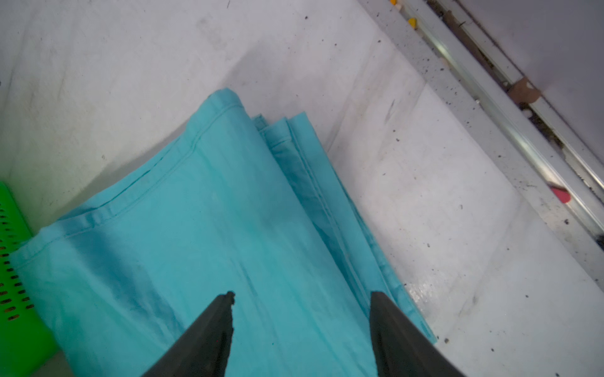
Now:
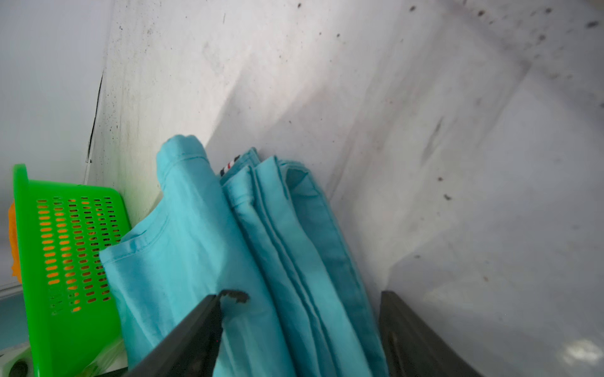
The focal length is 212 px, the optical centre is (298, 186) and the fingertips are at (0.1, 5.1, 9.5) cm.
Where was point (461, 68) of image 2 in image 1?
[401, 75]
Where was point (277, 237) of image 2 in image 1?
[308, 165]
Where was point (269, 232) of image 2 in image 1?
[303, 161]
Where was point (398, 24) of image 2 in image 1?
[372, 47]
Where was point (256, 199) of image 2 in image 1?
[293, 139]
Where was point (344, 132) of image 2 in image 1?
[339, 104]
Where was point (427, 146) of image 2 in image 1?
[387, 114]
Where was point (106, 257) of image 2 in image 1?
[53, 233]
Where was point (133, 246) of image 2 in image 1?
[90, 220]
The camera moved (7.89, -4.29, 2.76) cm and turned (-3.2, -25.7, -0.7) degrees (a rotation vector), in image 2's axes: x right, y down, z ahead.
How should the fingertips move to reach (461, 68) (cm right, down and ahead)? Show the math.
Same point in image 1: (401, 75)
Lens distortion: small
Without the rotation = (401, 75) rotated by (3.2, 25.7, 0.7) degrees = (578, 5)
Parallax in x = 578 − 461 = 117 px
Pixels from centre = 578 − 298 = 280 px
Depth = (focal length × move right − pixels from centre × move ahead) ÷ parallax = (212 × 7.89 − 280 × 2.76) ÷ 117 = (1672.68 − 772.8) ÷ 117 = 899.88 ÷ 117 = 7.7 cm
Right of the camera ≈ 5.9 cm
Down from the camera ≈ -4.0 cm
From the fingertips = (right, down, depth) − fingertips = (5.9, -4.0, 7.7) − (0.1, 5.1, 9.5) = (5.8, -9.1, -1.8) cm
Between the fingers? no
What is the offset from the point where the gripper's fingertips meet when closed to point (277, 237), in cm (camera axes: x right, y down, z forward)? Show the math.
Same point in image 1: (308, 165)
Lens distortion: small
Without the rotation = (308, 165) rotated by (3.2, 25.7, 0.7) degrees = (414, 150)
Parallax in x = 414 − 277 = 137 px
Pixels from centre = 414 − 298 = 116 px
Depth = (focal length × move right − pixels from centre × move ahead) ÷ parallax = (212 × 7.89 − 116 × 2.76) ÷ 137 = (1672.68 − 320.16) ÷ 137 = 1352.52 ÷ 137 = 9.9 cm
Right of the camera ≈ -1.0 cm
Down from the camera ≈ 2.2 cm
From the fingertips = (right, down, depth) − fingertips = (-1.0, 2.2, 9.9) − (0.1, 5.1, 9.5) = (-1.1, -2.9, 0.4) cm
Between the fingers? no
